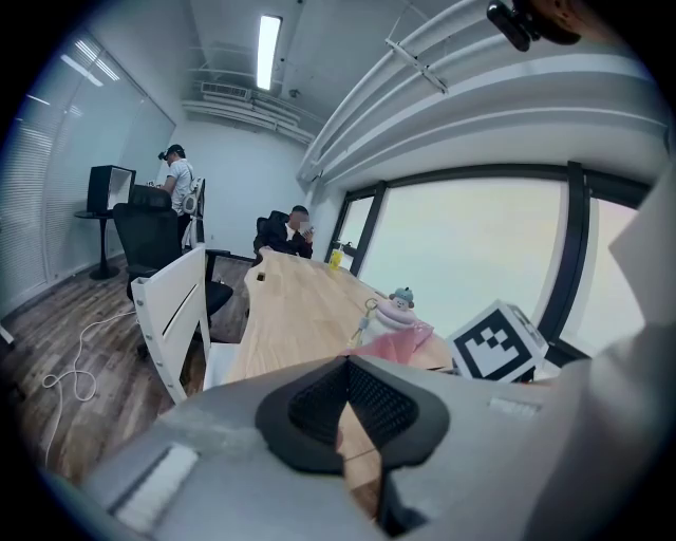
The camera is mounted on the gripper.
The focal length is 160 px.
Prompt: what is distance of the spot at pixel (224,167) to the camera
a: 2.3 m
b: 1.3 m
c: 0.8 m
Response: a

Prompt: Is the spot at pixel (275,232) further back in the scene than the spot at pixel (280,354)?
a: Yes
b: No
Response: a

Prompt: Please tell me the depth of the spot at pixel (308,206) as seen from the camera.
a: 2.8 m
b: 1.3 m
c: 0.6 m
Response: a

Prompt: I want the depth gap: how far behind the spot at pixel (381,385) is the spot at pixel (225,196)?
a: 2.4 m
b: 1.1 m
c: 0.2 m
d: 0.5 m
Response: a

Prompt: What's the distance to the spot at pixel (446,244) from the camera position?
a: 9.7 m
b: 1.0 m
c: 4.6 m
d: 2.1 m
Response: b

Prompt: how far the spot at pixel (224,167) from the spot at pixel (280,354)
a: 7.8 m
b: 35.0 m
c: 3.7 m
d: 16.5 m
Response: c

